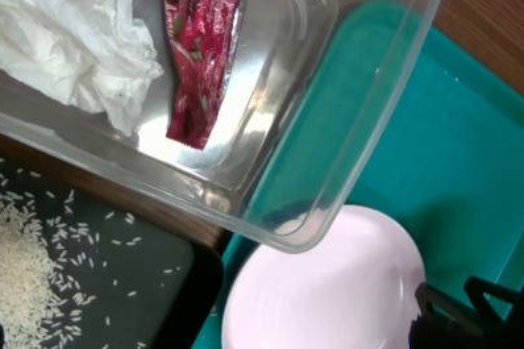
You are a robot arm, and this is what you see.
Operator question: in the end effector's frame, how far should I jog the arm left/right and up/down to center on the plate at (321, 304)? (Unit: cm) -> The gripper should go 9.7cm to the right and 18.6cm down.
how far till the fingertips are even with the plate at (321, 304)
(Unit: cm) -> Looks like 20.8cm.
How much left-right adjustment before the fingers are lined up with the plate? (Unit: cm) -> My estimate is 9.7cm to the right.
